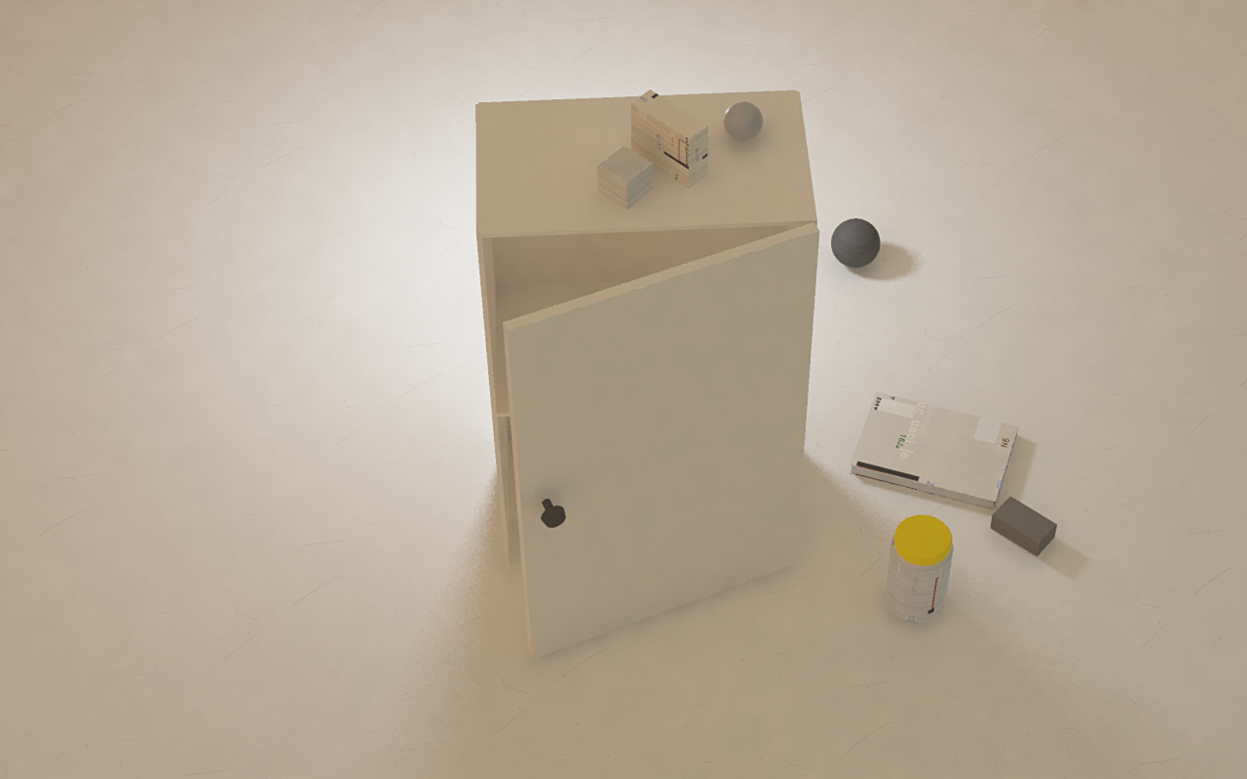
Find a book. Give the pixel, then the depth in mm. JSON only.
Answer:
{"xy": [934, 450], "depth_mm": 2953}

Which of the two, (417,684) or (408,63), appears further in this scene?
(408,63)

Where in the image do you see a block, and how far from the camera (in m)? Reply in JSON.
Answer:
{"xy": [1023, 526], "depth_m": 2.860}

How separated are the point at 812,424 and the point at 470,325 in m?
0.480

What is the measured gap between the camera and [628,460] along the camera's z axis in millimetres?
2569

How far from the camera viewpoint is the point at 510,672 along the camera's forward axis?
9.073 feet

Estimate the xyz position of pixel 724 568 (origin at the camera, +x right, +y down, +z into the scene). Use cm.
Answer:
(12.0, 21.4, 280.1)

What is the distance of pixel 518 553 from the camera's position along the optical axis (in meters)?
2.872

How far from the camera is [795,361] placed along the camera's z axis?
8.412 ft

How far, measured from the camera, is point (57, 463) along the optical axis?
2.982 metres

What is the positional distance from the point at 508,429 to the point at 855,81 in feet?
2.745

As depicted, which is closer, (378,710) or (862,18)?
(378,710)

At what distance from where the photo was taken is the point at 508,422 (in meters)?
2.959

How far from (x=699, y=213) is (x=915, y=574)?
555 millimetres

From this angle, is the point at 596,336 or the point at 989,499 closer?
the point at 596,336

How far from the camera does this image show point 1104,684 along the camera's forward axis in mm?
2744

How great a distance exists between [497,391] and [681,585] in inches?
13.33

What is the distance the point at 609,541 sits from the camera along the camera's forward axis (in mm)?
2665

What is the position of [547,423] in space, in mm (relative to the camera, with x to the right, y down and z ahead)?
(-80, 35, 2464)
